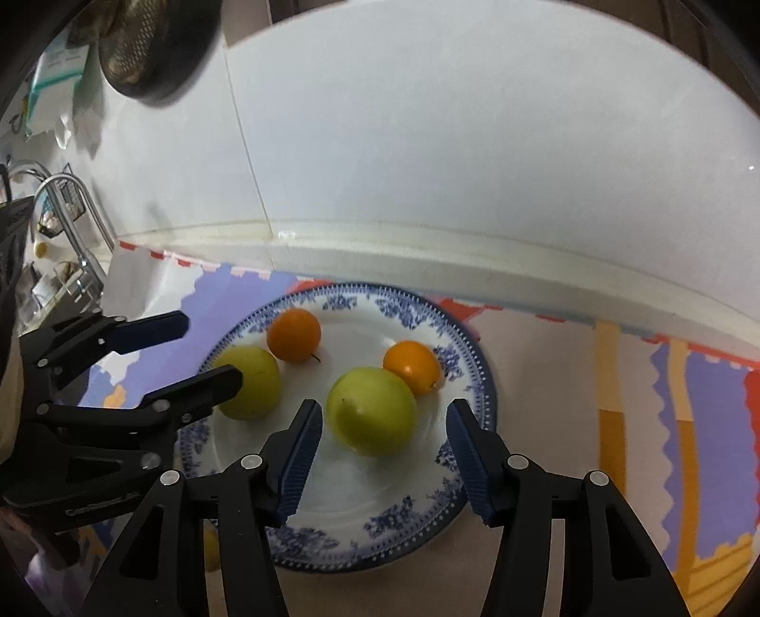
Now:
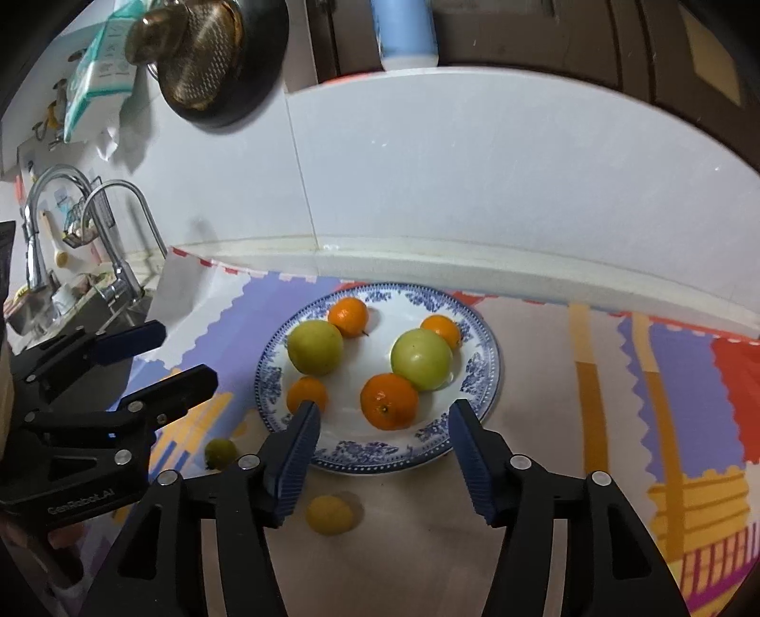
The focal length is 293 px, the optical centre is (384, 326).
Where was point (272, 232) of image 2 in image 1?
[223, 217]
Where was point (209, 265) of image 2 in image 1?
[161, 257]
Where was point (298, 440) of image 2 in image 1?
on the gripper
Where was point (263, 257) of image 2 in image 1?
[215, 247]
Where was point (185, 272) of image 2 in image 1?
[135, 267]
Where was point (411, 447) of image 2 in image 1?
[357, 542]
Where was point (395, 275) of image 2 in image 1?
[365, 273]
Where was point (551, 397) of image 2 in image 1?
[562, 467]
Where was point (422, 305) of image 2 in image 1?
[396, 318]
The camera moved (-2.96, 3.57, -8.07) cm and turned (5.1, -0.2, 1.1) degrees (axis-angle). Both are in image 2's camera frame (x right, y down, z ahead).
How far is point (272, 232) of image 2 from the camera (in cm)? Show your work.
Same point in image 1: (223, 217)
Lens distortion: too large to triangulate
Estimated depth ≈ 37.3 cm
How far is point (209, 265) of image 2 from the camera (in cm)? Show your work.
Same point in image 1: (161, 257)
Lens distortion: too large to triangulate
Estimated depth ≈ 39.8 cm
